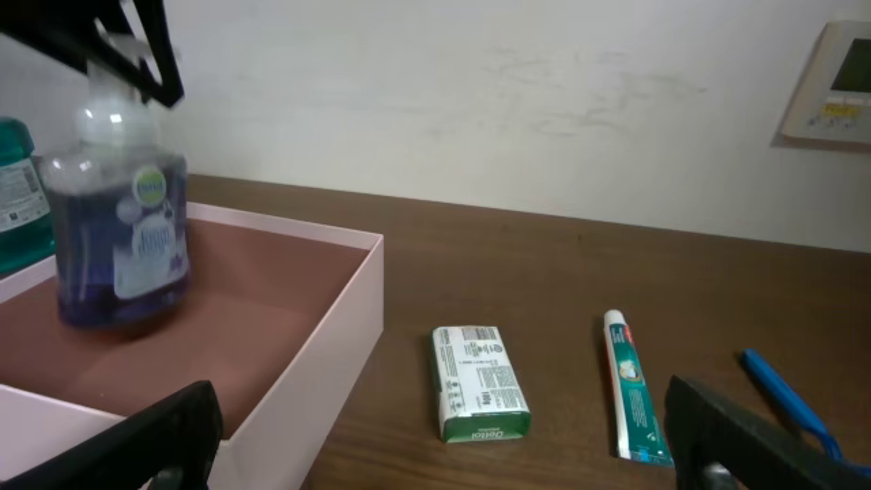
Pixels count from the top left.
Q: How should I move, left or right, to get my gripper in line with the green-and-white carton at pixel (482,403)?
A: Right.
Q: left or right of the gripper, the bottle at pixel (116,178)?
A: Left.
Q: I'd like the distance from the camera to the green-and-white carton at pixel (482,403).
A: Approximately 280 millimeters.
Q: Along the line the hand is pointing, how far ahead of the fingertips does the bottle at pixel (116,178) lie?
A: Approximately 168 millimeters.
